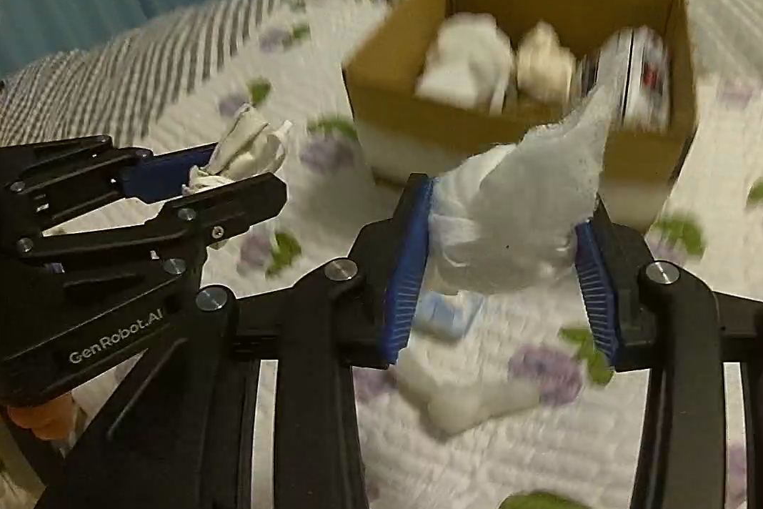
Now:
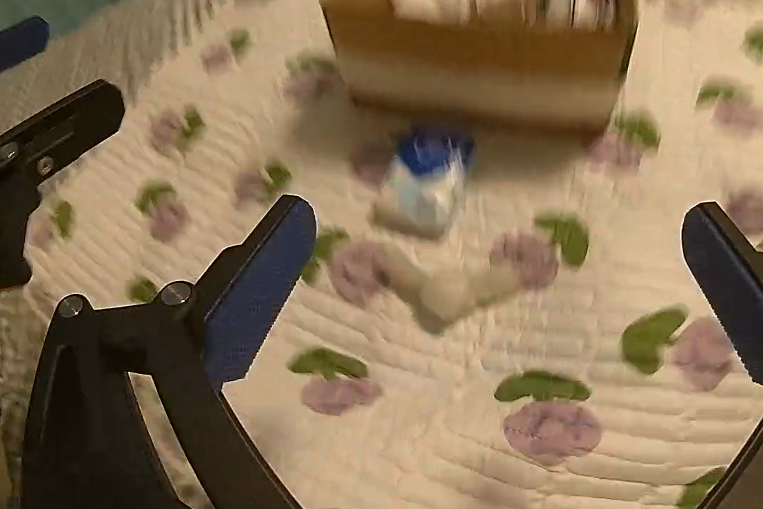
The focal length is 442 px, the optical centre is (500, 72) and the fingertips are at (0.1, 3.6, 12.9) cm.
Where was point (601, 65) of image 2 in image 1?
[652, 168]
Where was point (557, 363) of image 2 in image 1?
[568, 485]
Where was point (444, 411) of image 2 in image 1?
out of view
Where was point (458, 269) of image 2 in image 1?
[472, 378]
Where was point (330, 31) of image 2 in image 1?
[351, 101]
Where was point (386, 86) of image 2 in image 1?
[410, 167]
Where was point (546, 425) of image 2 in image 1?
out of view
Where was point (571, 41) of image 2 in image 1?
[621, 139]
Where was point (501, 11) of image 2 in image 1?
[544, 91]
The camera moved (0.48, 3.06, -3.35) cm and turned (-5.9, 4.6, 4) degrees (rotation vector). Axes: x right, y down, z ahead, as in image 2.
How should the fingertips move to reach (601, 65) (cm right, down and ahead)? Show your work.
Same point in image 1: (652, 168)
Lens distortion: too large to triangulate
Estimated depth ≈ 28.7 cm
Right of the camera = (x - centre x) · depth / focal length = (601 - 500) · 28.7 / 442 = 6.6 cm
Down from the camera = (y - centre y) · depth / focal length = (65 - 72) · 28.7 / 442 = -0.5 cm
Offset = (right, down, depth) - fingertips = (6.6, -0.5, 28.7) - (0.1, 3.6, 12.9) = (6.5, -4.1, 15.8) cm
Would the fingertips close on that exact spot? no
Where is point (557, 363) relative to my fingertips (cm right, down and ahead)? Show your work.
Same point in image 1: (568, 485)
Lens distortion: too large to triangulate
Estimated depth ≈ 20.8 cm
Right of the camera ≈ 3.2 cm
Down from the camera ≈ 16.4 cm
Offset = (right, down, depth) - fingertips = (3.2, 16.4, 20.8) - (0.1, 3.6, 12.9) = (3.1, 12.8, 7.9) cm
Would the fingertips close on that exact spot? no
